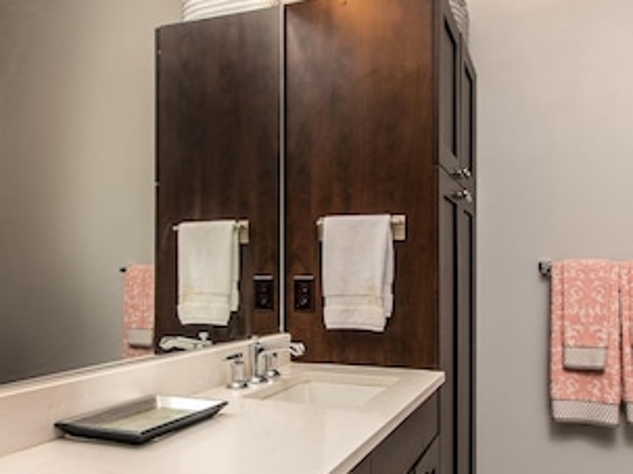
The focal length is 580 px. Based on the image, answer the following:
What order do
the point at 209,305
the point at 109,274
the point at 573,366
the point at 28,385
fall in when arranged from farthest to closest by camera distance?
the point at 573,366, the point at 209,305, the point at 109,274, the point at 28,385

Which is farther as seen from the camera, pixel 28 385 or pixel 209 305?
pixel 209 305

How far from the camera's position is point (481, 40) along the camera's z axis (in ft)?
8.40

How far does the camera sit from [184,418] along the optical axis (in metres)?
1.08

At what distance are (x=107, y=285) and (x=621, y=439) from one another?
2076mm

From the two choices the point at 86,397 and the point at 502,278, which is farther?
the point at 502,278

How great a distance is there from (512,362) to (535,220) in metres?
0.61

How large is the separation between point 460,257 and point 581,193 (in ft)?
2.14

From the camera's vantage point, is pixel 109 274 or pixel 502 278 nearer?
pixel 109 274

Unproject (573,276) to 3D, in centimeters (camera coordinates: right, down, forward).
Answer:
(102, 16, 229)

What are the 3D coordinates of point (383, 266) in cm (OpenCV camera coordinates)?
(21, 10, 180)

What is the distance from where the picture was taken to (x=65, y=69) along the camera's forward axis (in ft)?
3.72

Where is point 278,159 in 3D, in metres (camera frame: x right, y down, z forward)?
(-0.12, -0.25, 1.96)

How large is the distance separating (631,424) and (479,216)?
3.38 feet

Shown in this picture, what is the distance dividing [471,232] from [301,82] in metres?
0.94

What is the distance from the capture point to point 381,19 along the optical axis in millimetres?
1877

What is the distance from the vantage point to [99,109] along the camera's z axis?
1226 millimetres

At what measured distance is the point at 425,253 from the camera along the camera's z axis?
1.79 metres

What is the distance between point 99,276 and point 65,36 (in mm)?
465

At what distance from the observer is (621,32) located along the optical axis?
92.4 inches

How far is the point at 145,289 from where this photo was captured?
1.34m

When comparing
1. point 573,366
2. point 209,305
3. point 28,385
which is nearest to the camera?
point 28,385

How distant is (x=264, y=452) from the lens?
3.06 ft
